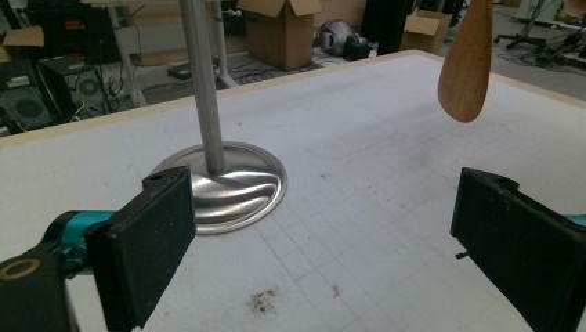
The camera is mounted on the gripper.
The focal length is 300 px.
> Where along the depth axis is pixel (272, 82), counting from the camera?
about 55.3 cm
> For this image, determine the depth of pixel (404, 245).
about 26.5 cm
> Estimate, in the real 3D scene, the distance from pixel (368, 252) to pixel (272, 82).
about 38.7 cm
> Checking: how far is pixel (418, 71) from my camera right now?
about 62.7 cm
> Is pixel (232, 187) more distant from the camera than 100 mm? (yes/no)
yes
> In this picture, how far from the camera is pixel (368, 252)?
about 25.8 cm
